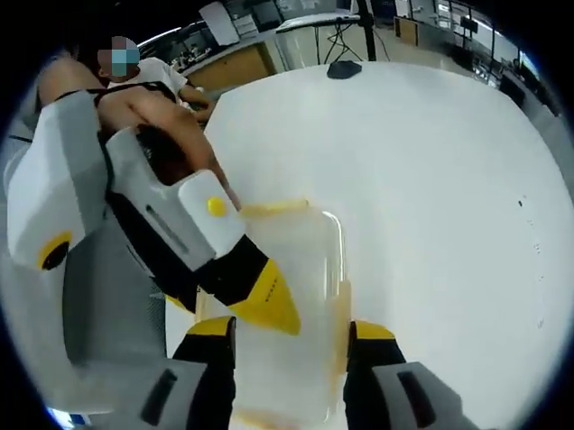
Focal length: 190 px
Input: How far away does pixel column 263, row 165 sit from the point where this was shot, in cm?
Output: 27.7
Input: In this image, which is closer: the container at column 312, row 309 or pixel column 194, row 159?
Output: pixel column 194, row 159
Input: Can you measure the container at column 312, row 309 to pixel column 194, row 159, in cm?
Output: 16.8
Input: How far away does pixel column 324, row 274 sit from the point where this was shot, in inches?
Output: 7.3
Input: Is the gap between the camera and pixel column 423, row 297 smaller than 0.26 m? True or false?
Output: true
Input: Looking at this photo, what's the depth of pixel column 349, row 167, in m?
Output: 0.235
